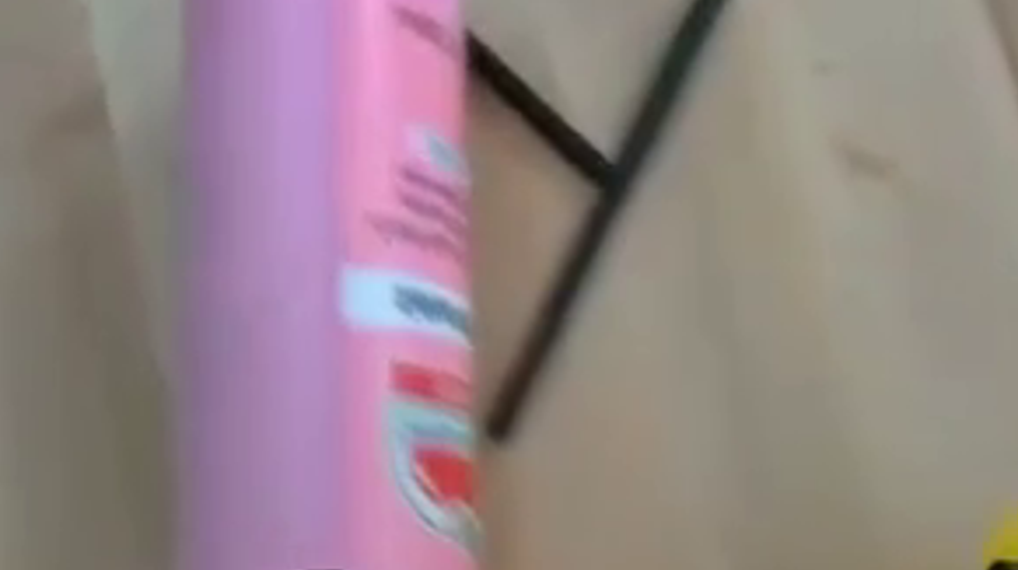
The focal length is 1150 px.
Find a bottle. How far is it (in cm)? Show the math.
Pixel: (330, 309)
Edge pixels: (180, 396), (467, 396)
Span in the image = 467 - 180 = 287 px
True span ≈ 4.5 cm
Depth = focal length × true span / span in the image = 1150 × 4.5 / 287 = 18.0 cm
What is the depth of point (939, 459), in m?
0.214
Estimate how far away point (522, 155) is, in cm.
22.8
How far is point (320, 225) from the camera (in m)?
0.179
